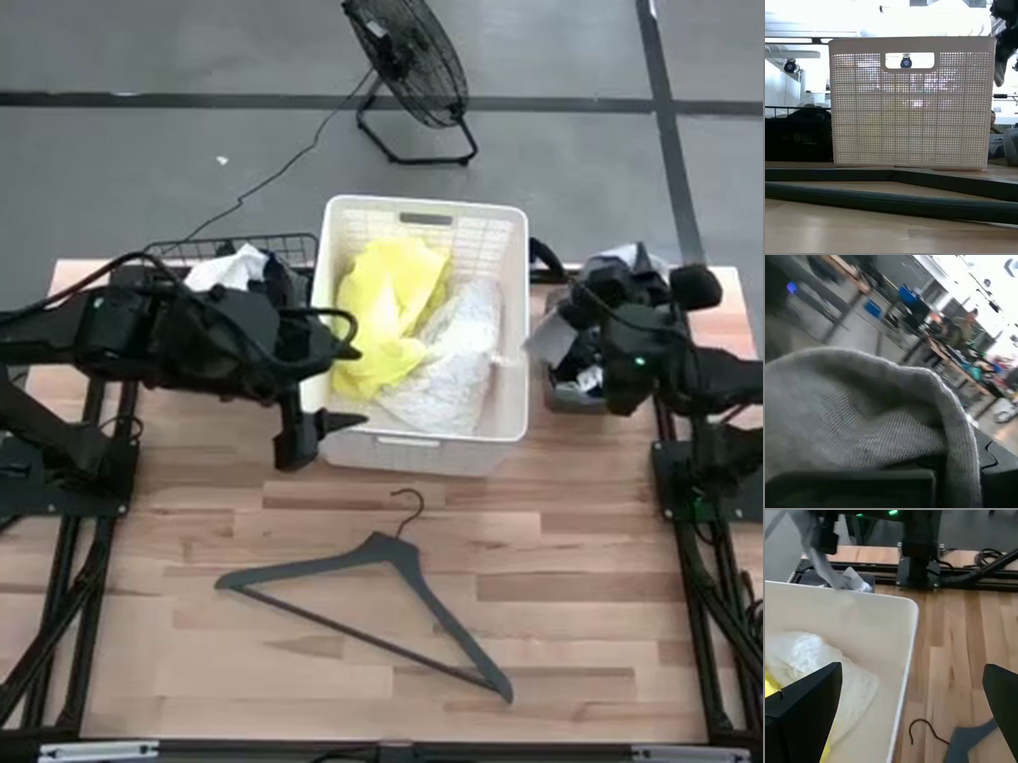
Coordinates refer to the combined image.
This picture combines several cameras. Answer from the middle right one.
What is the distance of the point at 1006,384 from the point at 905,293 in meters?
2.578

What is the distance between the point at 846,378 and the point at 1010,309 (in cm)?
476.7

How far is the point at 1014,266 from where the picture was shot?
12.304 ft

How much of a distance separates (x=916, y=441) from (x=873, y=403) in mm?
27

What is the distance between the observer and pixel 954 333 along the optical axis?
3.651 metres

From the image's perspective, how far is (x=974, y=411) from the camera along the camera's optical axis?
4.247 m

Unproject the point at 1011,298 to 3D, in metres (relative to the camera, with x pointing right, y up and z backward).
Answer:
(2.247, 1.557, -3.993)

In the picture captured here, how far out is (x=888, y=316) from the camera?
466.1 cm

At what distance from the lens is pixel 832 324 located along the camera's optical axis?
2.916 meters

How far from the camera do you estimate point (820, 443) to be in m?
0.083

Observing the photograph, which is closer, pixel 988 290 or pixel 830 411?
pixel 830 411

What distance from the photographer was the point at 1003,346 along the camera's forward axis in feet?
13.919

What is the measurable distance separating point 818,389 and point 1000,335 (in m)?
4.734

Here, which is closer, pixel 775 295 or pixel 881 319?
pixel 775 295

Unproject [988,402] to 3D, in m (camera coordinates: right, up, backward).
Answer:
(1.850, -0.398, -4.154)

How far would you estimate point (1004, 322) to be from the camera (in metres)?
4.133

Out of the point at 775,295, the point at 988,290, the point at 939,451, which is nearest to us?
the point at 939,451
